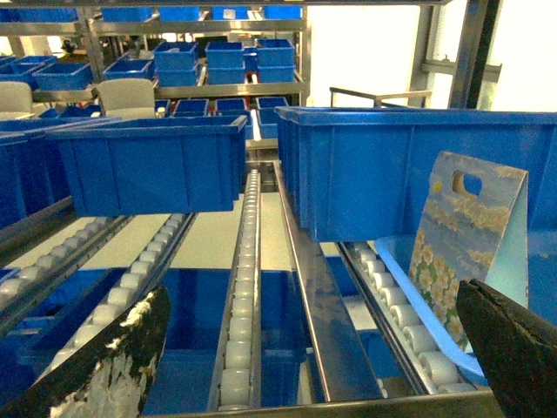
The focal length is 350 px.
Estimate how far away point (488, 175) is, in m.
0.28
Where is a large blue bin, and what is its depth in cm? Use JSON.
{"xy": [105, 171], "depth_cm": 64.9}
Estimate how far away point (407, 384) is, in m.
0.30
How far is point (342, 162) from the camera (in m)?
0.43
